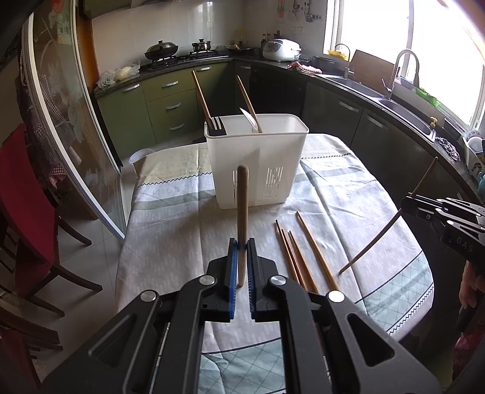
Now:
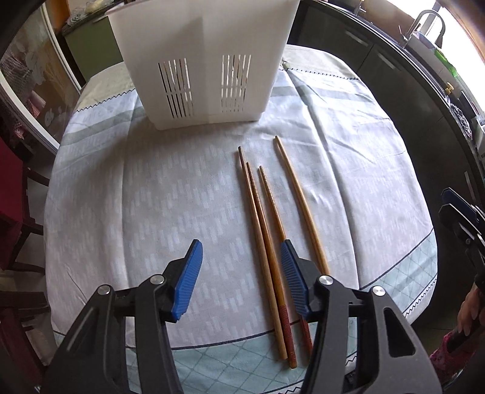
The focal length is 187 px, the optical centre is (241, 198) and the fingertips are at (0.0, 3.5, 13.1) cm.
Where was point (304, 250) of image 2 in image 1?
[321, 277]
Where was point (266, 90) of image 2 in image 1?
[290, 185]
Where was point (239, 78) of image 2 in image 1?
[275, 179]
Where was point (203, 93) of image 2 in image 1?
[255, 188]
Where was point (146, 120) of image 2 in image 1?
[211, 201]
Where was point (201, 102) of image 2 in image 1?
[253, 193]
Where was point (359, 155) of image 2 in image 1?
[351, 214]
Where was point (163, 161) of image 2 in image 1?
[228, 229]
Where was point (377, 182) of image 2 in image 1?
[366, 229]
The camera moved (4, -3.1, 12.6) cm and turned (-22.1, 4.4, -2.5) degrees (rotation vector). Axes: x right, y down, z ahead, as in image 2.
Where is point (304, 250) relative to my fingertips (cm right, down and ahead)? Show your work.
In image 1: (321, 277)
Lens distortion: too large to triangulate
Depth ≈ 17.2 cm
Right of the camera ≈ 6.3 cm
Down from the camera ≈ 5.1 cm
From the fingertips = (right, down, depth) - fingertips = (6.3, 5.1, 17.2) - (0.0, 3.5, 13.1) = (6.3, 1.6, 4.1) cm
Between the fingers? no
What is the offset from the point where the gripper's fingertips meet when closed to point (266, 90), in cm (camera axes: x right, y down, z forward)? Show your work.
In image 1: (290, 185)
Lens distortion: too large to triangulate
Depth ≈ 16.5 cm
Right of the camera ≈ 2.6 cm
Down from the camera ≈ -10.9 cm
From the fingertips = (right, down, depth) - fingertips = (2.6, -10.9, 16.5) - (0.0, 3.5, 13.1) = (2.6, -14.4, 3.4) cm
Between the fingers? no
